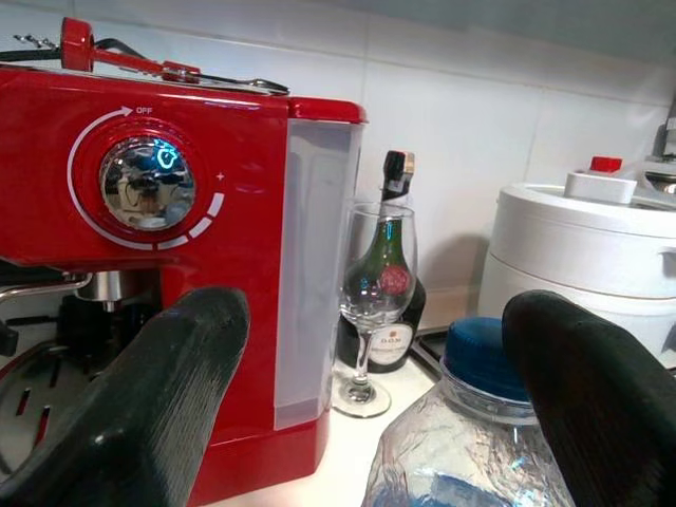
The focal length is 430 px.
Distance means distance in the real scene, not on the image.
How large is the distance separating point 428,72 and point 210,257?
16.07 inches

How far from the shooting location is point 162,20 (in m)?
0.398

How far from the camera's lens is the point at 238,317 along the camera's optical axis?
0.093m

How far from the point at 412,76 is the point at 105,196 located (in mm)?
418

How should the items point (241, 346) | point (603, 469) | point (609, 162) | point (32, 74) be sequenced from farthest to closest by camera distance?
point (609, 162) → point (32, 74) → point (241, 346) → point (603, 469)

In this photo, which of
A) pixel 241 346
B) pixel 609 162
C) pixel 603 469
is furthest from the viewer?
pixel 609 162

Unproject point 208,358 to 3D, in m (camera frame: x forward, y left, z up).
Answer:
(0.076, 0.024, -0.018)

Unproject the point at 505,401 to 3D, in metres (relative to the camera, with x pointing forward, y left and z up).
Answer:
(0.106, -0.040, -0.036)

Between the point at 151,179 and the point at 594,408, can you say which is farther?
the point at 151,179

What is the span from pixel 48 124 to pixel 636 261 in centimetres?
44.6

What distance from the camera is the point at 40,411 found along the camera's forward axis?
0.311 meters

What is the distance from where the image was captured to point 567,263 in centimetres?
40.5

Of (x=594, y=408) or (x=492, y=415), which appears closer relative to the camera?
(x=594, y=408)

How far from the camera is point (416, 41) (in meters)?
0.516

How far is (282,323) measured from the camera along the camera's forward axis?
0.940 ft

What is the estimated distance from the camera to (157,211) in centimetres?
22.6

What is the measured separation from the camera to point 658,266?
15.25 inches

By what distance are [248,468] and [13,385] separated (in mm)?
195

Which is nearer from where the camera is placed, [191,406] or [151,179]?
[191,406]

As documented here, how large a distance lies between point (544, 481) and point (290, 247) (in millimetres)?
195

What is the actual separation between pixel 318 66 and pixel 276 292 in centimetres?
30.4

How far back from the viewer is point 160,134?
0.705 ft

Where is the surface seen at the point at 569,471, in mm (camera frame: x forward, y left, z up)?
(75, -39, -37)
